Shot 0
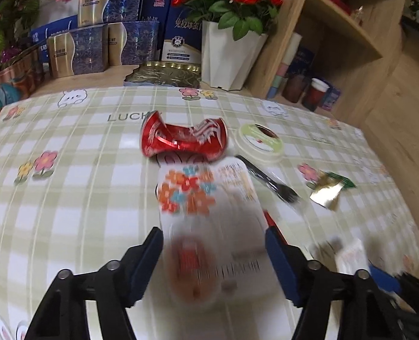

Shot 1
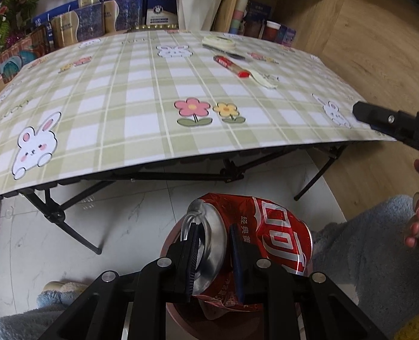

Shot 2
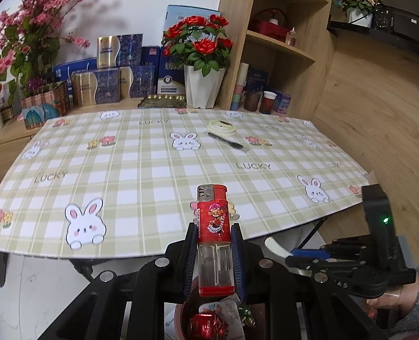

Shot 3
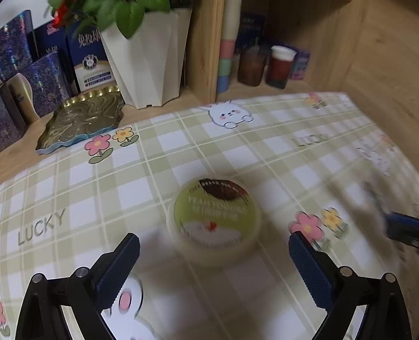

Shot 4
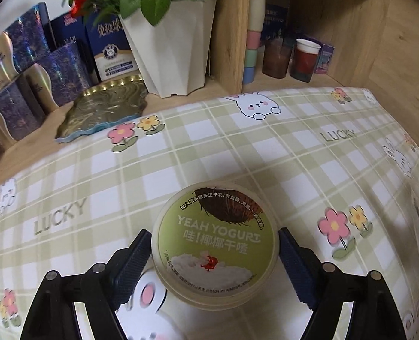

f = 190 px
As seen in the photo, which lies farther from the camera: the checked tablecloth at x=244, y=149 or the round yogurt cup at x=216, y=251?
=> checked tablecloth
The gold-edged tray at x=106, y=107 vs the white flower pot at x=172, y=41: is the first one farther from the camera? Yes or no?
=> yes
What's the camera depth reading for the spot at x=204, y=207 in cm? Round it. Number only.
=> 12
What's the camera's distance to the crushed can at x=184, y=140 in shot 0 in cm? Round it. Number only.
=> 19
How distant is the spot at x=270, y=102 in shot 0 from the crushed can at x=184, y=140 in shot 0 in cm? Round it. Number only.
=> 33
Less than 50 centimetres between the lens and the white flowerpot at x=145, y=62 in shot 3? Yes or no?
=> yes
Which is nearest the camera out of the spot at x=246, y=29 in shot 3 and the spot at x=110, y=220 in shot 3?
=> spot at x=110, y=220 in shot 3
